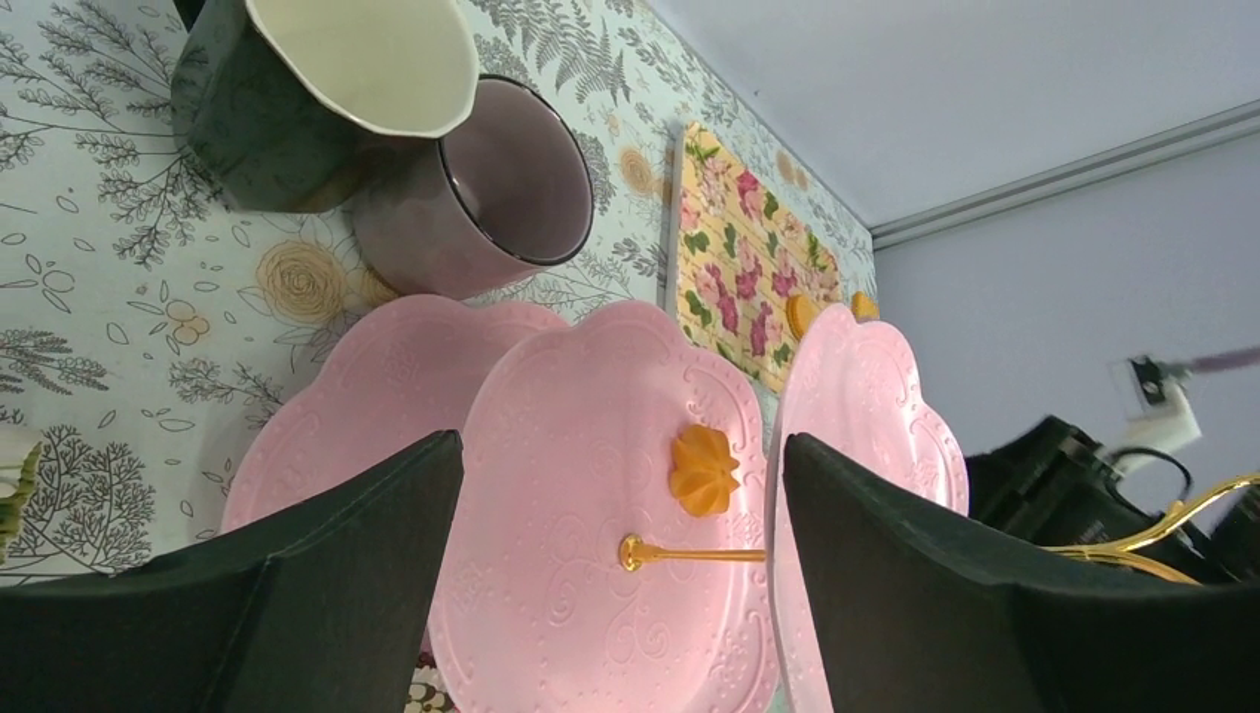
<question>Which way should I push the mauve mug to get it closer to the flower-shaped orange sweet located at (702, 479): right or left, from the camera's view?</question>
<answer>Right</answer>
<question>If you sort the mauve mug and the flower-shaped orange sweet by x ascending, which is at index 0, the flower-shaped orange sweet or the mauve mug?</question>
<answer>The mauve mug</answer>
